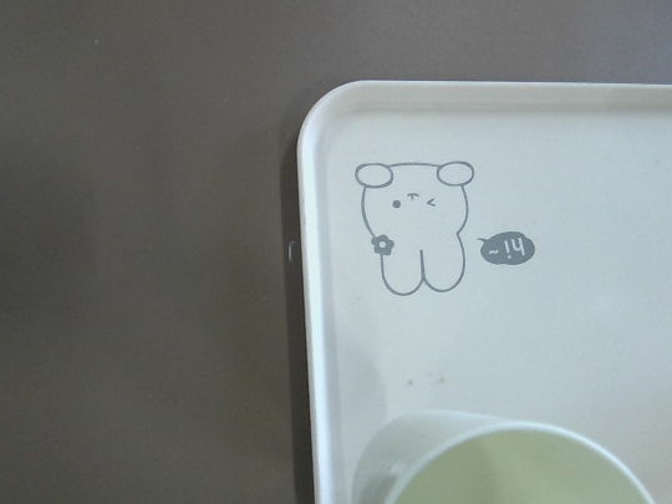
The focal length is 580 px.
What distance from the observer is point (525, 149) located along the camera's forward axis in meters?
0.294

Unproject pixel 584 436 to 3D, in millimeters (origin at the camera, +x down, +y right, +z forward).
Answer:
(88, 119, 282)

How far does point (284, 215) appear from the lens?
0.265m

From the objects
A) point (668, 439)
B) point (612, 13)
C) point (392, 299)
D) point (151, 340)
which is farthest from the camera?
point (612, 13)

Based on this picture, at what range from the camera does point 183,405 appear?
0.247 metres

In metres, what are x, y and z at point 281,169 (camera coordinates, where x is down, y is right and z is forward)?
(-0.038, -0.025, 0.268)

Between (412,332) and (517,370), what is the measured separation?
55mm

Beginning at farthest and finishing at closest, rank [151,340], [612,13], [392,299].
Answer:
[612,13]
[392,299]
[151,340]

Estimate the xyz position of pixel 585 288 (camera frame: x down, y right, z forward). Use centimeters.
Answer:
(1.8, 12.4, 29.3)

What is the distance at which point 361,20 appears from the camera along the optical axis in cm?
28.4

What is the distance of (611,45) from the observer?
0.314m

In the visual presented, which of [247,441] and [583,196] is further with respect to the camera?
[583,196]

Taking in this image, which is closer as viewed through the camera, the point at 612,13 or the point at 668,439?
the point at 668,439

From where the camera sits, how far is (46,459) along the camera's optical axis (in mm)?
233

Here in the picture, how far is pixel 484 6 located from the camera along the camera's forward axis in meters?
0.300

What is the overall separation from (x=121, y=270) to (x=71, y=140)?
0.201 ft

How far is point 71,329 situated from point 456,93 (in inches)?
8.14

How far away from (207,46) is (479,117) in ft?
0.449

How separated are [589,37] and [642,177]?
0.261 ft

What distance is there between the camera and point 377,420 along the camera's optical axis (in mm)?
263

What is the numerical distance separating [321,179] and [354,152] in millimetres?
21

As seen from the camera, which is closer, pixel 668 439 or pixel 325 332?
pixel 325 332

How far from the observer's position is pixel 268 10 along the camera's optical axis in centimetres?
27.5
